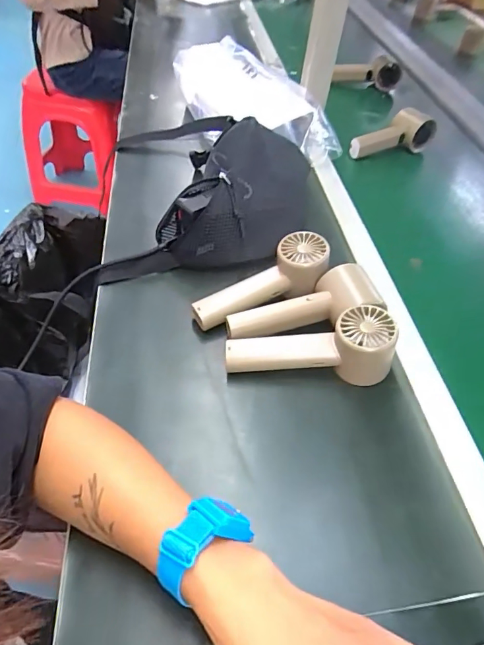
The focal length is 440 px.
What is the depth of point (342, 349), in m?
0.399
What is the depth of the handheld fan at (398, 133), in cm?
73.5
